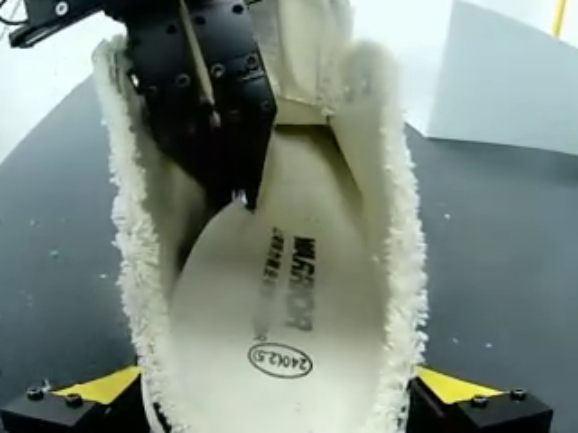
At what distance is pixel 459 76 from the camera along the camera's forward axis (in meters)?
0.317

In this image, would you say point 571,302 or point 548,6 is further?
point 548,6

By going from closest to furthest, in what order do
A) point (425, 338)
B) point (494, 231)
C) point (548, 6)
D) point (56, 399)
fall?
1. point (56, 399)
2. point (425, 338)
3. point (494, 231)
4. point (548, 6)

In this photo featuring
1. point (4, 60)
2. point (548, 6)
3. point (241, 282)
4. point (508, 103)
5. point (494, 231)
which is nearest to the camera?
point (241, 282)

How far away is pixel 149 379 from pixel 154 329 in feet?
0.039

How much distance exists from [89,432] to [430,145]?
34.1 centimetres

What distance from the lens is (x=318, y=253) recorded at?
120mm

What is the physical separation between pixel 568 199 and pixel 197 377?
34.3 cm

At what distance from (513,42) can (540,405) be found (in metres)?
0.360

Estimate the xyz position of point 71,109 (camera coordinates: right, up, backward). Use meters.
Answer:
(-0.240, 0.123, -0.363)

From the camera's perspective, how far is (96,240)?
0.176 m

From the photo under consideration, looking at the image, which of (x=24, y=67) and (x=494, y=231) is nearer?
(x=494, y=231)

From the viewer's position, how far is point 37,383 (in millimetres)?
104

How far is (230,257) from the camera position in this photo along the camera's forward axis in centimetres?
11.9

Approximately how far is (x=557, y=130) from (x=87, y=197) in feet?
1.615

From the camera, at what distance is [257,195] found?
139 millimetres

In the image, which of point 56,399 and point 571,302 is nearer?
point 56,399

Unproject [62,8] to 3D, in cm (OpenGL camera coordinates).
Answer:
(-8.2, 7.8, -10.7)

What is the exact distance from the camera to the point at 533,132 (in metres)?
0.371

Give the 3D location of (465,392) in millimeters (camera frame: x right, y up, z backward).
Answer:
(46, -45, -84)

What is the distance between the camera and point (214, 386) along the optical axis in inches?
3.15

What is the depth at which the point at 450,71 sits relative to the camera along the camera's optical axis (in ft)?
1.031

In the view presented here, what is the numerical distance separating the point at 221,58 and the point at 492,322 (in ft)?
0.518
